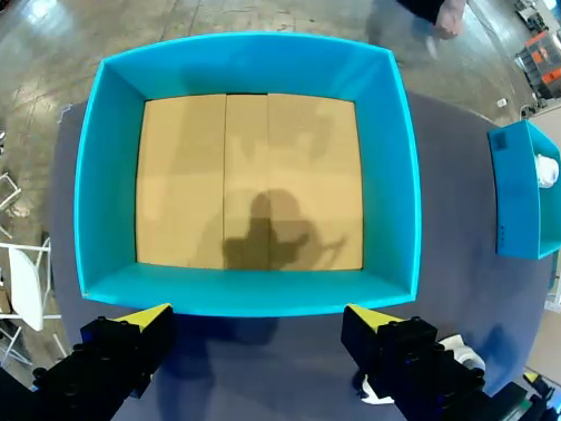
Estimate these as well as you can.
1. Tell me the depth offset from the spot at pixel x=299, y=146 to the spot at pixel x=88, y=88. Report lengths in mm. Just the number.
688
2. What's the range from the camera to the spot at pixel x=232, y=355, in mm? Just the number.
329
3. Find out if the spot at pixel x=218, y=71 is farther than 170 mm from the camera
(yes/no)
Yes
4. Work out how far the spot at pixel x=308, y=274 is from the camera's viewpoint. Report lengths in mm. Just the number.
320
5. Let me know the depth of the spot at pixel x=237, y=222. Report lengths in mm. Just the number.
334
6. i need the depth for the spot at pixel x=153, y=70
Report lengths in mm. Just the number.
245
